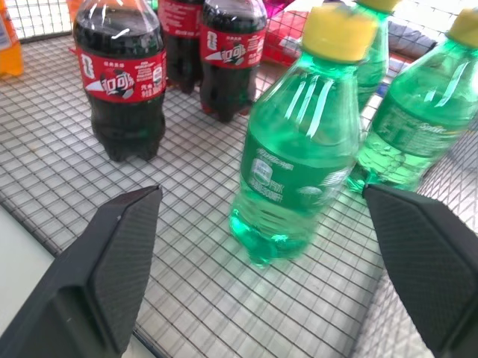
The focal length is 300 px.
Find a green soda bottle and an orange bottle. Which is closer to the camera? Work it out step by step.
Green soda bottle: at (302, 136), depth ≈ 14.2 cm
Orange bottle: at (13, 52), depth ≈ 31.6 cm
Comparison: 14.2 < 31.6
Closer to the camera: green soda bottle
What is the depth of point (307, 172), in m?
0.148
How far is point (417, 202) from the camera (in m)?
0.075
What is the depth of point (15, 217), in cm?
20.9
